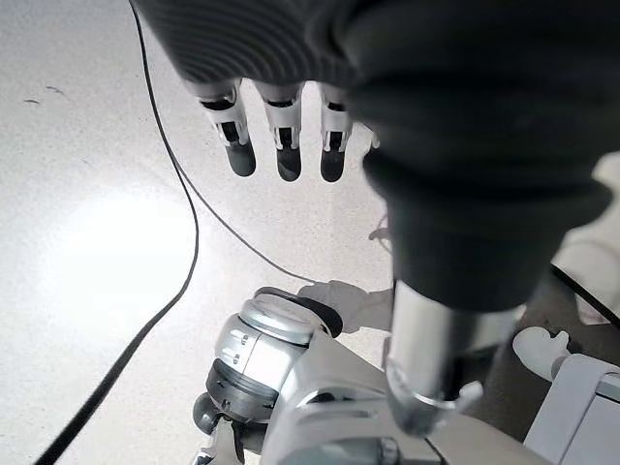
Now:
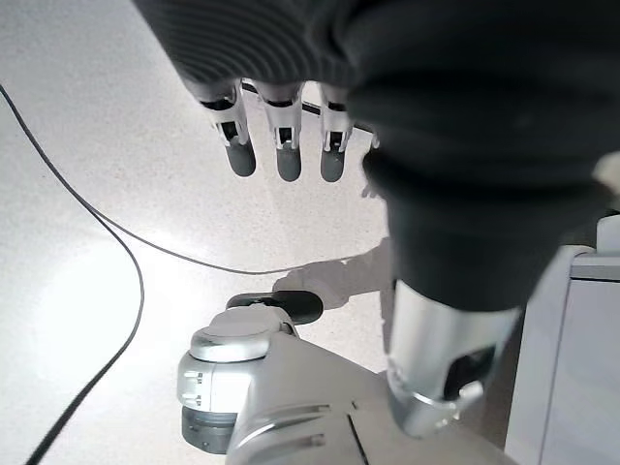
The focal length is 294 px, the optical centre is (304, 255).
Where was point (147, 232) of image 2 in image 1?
[213, 201]
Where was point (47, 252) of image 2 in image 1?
[123, 185]
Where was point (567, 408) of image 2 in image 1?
out of view
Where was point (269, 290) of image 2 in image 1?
[296, 293]
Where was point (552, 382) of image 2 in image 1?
out of view
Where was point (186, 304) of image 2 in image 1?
[221, 277]
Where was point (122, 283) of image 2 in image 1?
[175, 236]
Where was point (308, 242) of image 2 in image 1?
[350, 263]
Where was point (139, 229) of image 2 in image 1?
[209, 195]
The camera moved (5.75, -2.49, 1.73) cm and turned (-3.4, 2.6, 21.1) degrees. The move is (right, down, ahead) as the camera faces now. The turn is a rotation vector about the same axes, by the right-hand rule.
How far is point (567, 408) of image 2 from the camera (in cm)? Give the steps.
In image 1: out of view, so can't triangulate
Depth by eye ≈ 47.9 cm
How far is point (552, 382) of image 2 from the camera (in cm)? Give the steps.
In image 1: out of view, so can't triangulate
Depth by eye ≈ 51.5 cm
